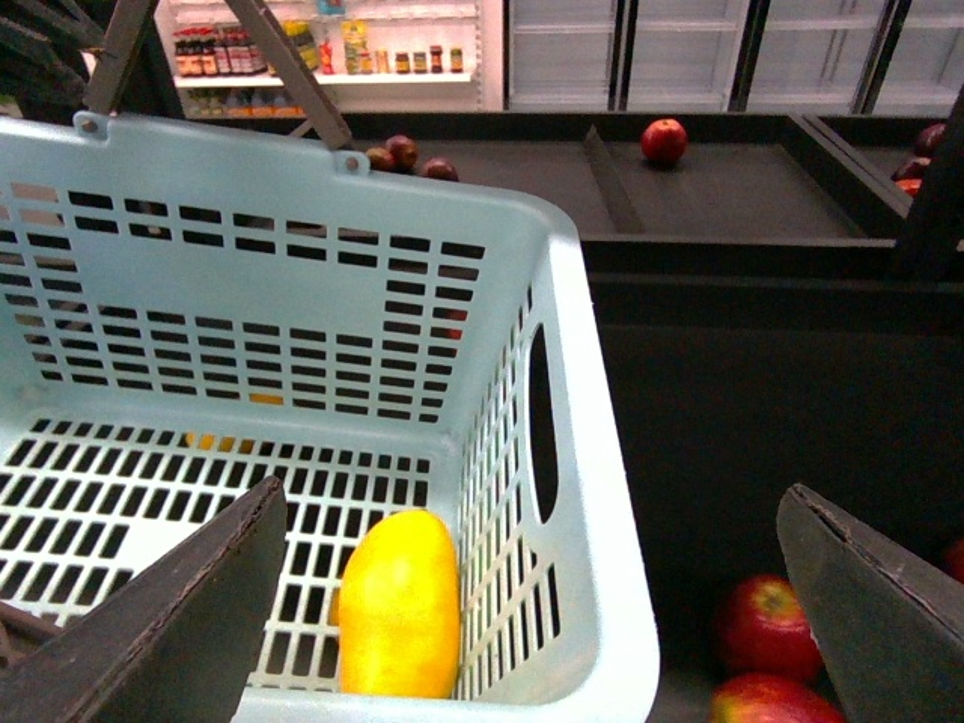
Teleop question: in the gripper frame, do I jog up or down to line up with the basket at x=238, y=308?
down
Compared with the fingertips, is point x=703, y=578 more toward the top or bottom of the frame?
bottom
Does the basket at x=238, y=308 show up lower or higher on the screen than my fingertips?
higher
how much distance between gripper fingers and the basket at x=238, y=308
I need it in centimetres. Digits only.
31.6
